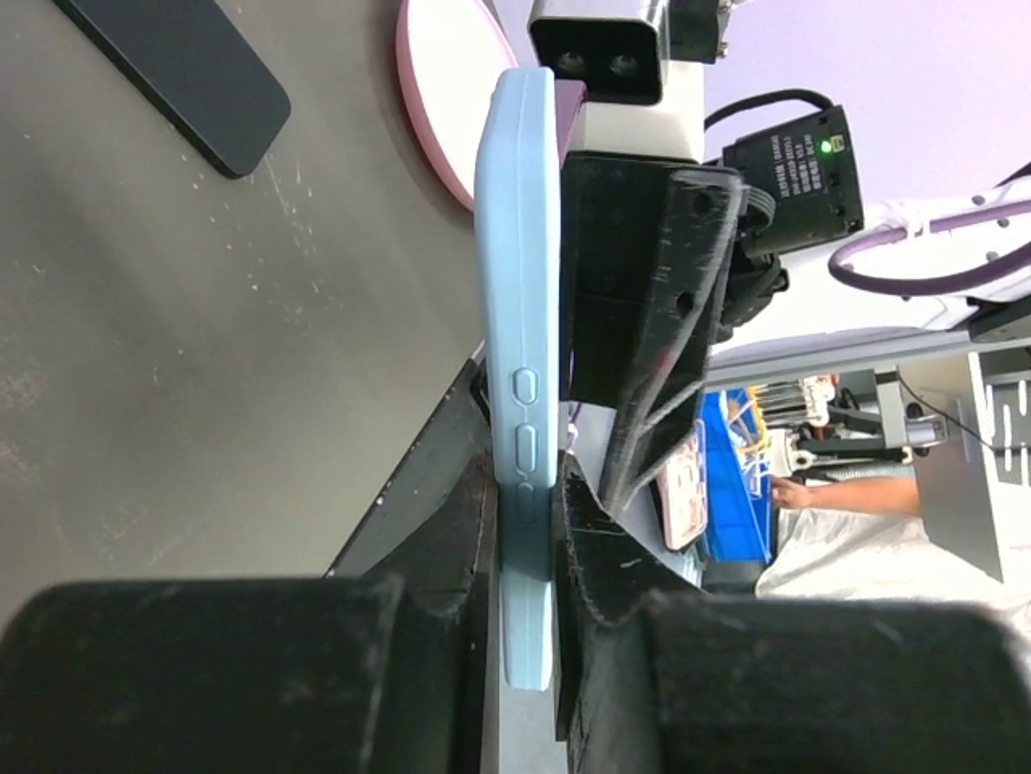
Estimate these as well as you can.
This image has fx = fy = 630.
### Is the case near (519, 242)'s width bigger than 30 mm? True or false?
false

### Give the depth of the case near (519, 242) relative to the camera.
97 mm

